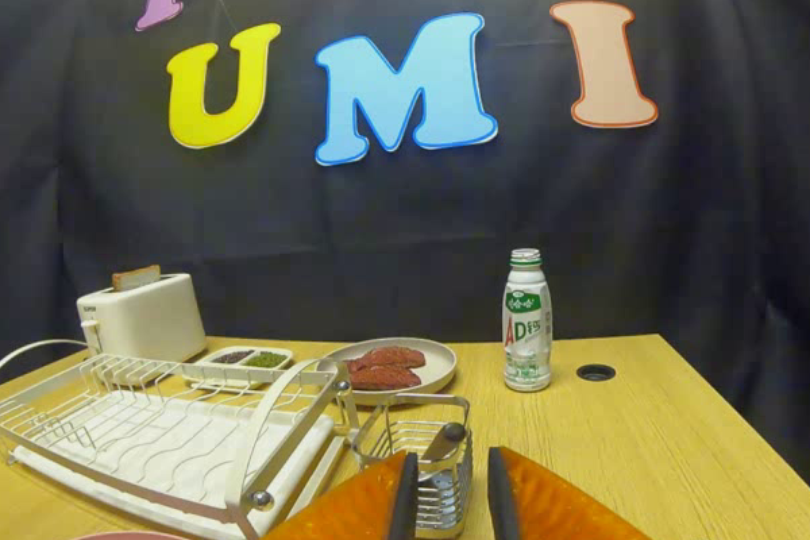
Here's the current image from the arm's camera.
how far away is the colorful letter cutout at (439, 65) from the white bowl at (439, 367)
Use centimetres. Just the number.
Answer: 57.8
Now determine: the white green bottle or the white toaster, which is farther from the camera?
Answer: white toaster
